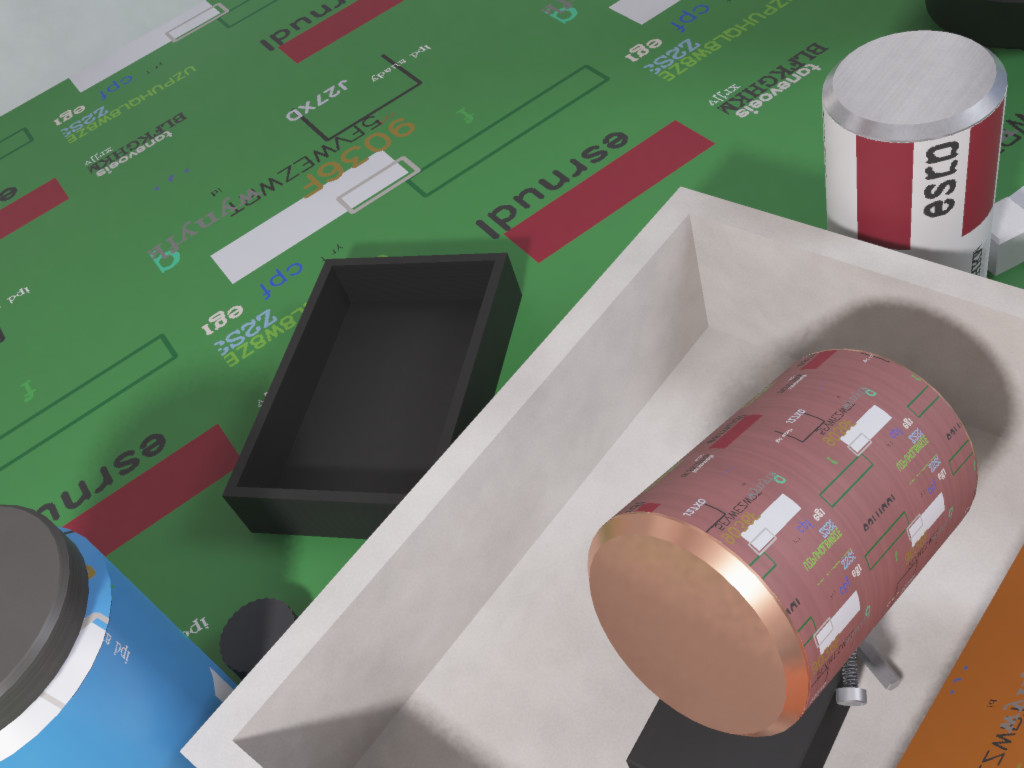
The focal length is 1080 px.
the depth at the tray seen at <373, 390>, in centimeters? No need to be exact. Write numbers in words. fifty-four centimetres
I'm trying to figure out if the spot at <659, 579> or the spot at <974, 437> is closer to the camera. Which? the spot at <659, 579>
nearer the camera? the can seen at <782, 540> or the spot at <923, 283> the can seen at <782, 540>
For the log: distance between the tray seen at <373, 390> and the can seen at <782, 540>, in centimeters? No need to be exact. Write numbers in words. thirty centimetres
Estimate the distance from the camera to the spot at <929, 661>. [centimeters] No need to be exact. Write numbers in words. thirty-eight centimetres
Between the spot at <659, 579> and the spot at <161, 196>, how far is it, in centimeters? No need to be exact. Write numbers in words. fifty-two centimetres
